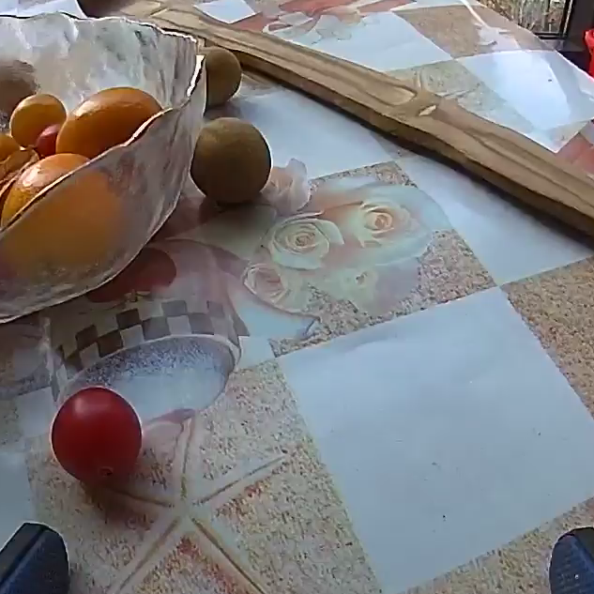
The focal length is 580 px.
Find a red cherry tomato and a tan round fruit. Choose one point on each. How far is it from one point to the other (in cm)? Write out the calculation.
Red cherry tomato: at (94, 432), depth ≈ 11.2 cm
Tan round fruit: at (230, 164), depth ≈ 16.3 cm
Gap across the image ≈ 7.6 cm
Depth gap = 16.3 - 11.2 = 5.1 cm
Total distance = √(gap across the image² + depth gap²) = √(7.6² + 5.1²) = 9.2 cm
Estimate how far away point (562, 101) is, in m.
0.214
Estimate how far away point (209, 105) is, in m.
0.210
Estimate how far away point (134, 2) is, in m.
0.277
